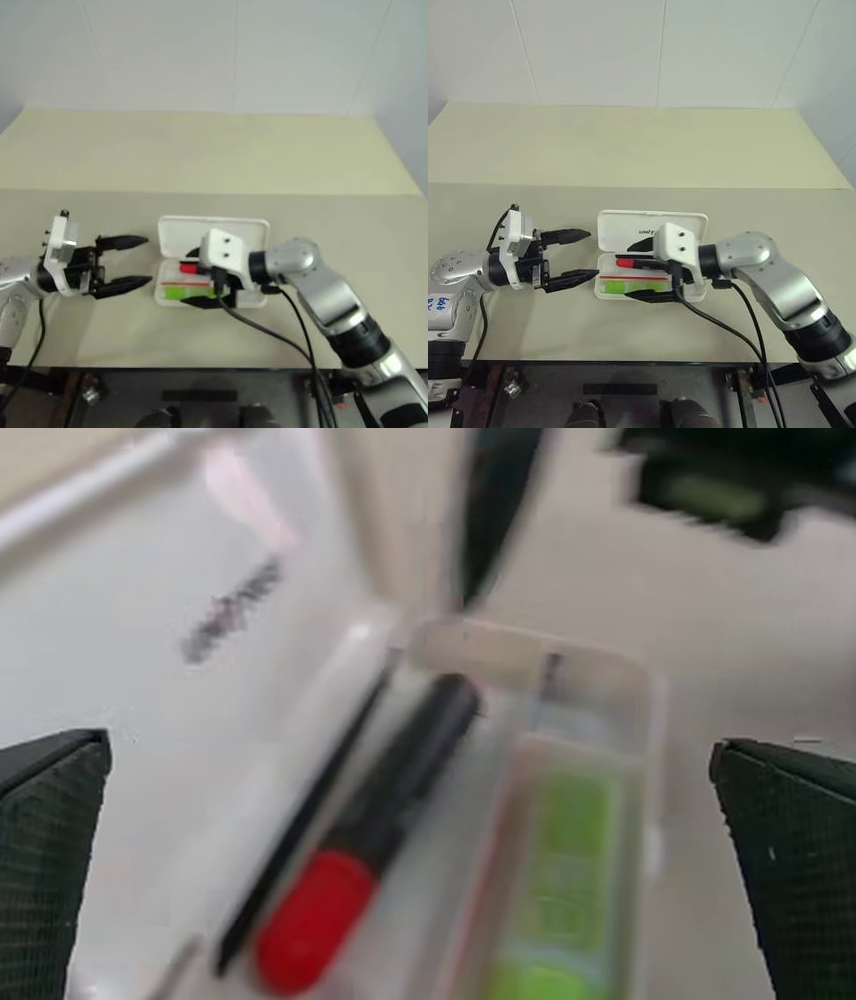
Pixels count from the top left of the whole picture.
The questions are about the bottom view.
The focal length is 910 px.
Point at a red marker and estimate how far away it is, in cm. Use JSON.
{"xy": [357, 849], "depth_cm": 22.3}
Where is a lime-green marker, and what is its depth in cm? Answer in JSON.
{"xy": [533, 964], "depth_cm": 20.3}
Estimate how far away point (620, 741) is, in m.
0.285
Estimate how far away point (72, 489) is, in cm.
17.5
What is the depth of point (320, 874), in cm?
21.5
